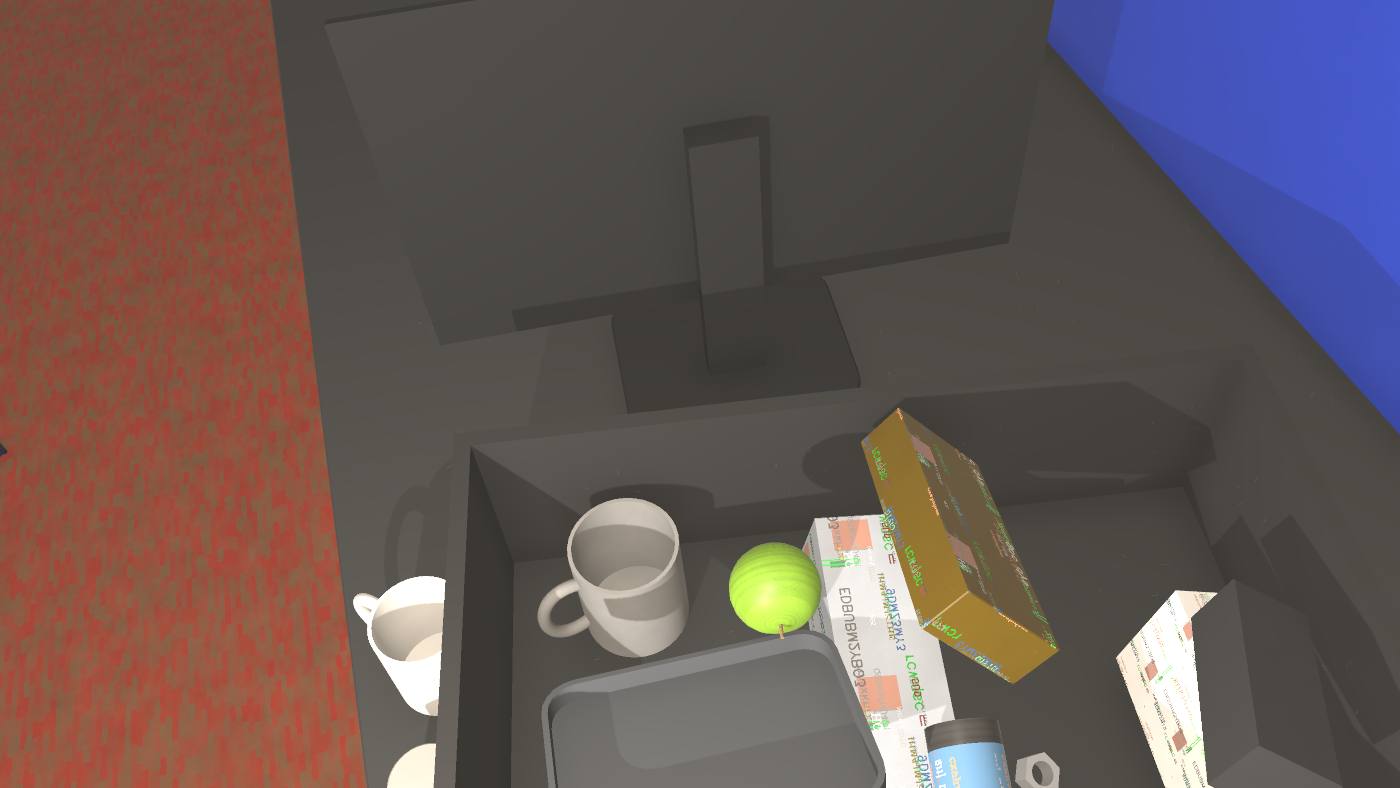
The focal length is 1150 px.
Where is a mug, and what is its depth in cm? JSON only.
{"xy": [621, 562], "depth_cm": 95.7}
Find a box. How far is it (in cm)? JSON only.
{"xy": [956, 550], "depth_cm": 72.4}
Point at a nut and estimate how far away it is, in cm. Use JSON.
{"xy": [1045, 768], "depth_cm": 80.9}
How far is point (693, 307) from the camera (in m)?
1.146
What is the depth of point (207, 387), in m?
2.172
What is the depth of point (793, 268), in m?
1.037
